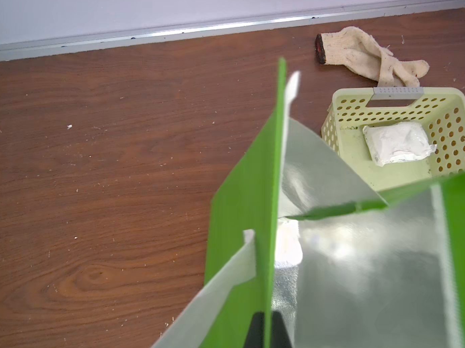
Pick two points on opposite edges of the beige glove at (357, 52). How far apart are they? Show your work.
Real size ≈ 21.5 cm
Endpoints: (316, 37), (422, 77)
Apparent size = √((422 - 316)² + (77 - 37)²) = 113 px
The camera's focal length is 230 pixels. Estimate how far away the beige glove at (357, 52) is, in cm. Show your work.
Distance from the camera = focal length × real size / apparent size = 230 × 21.5 / 113 = 43.8 cm
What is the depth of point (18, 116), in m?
0.380
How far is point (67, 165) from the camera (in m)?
0.367
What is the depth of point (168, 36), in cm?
43.3
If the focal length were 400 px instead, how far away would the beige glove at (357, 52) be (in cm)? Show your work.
Distance from the camera = focal length × real size / apparent size = 400 × 21.5 / 113 = 76.1 cm
